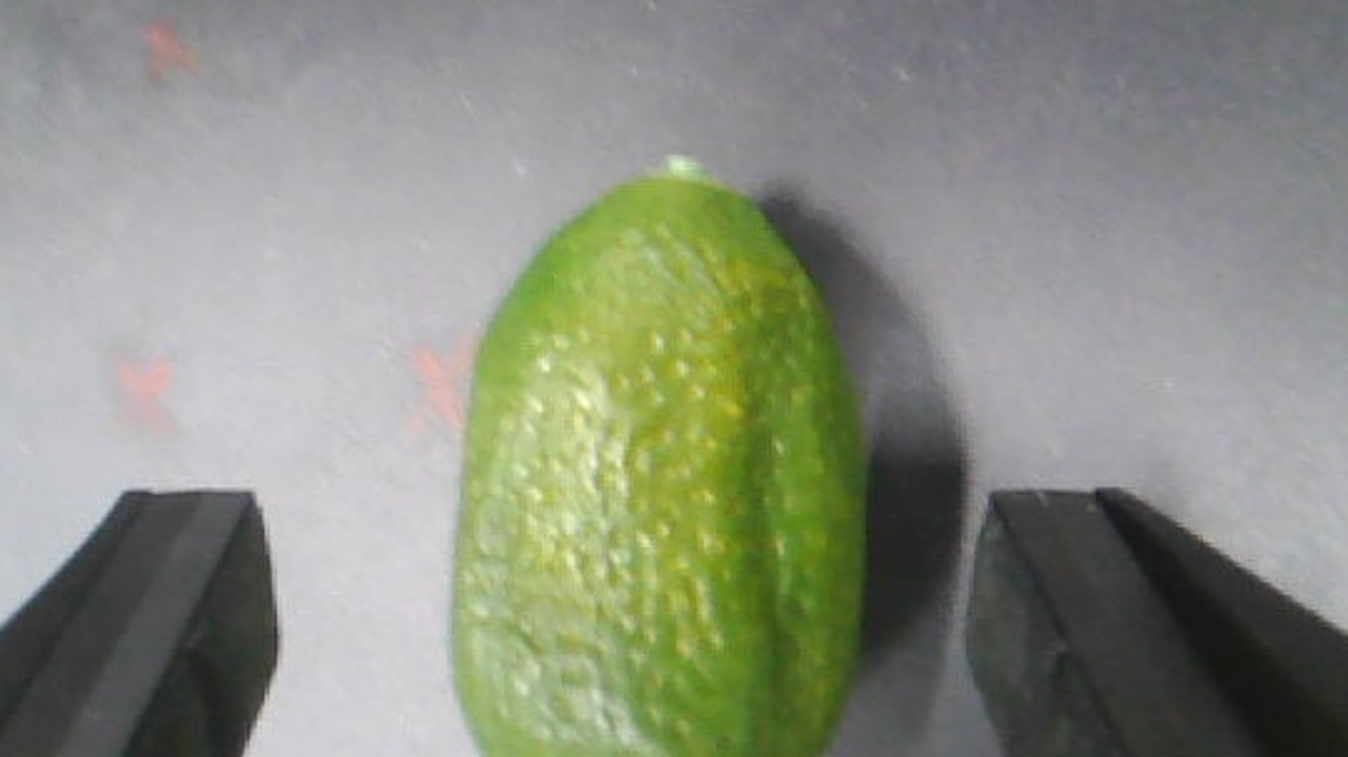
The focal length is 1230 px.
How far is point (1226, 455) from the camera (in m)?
0.15
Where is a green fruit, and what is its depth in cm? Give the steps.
Location: (657, 543)
Endpoints: (463, 500), (861, 527)
Size in the image = √((861 − 463)² + (527 − 500)²) = 399 px
Real size ≈ 4.6 cm
Depth = focal length × real size ÷ size in the image = 1230 × 4.6 ÷ 399 = 14.2 cm
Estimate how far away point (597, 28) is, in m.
0.18
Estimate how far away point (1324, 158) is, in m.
0.15
